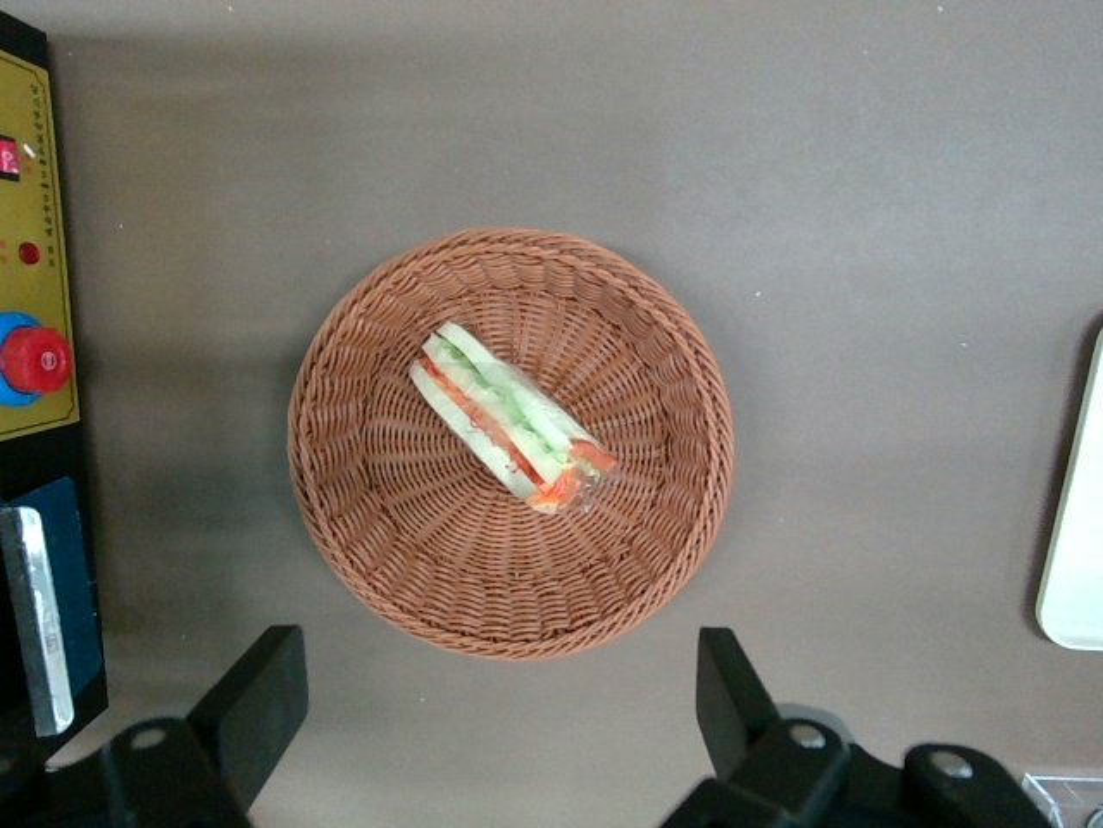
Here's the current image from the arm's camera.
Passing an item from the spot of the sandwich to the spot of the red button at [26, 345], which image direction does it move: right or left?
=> left
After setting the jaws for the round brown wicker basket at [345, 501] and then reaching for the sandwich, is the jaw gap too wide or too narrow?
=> too wide
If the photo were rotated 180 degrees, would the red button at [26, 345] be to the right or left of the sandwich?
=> right
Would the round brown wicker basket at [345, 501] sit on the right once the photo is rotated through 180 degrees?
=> yes
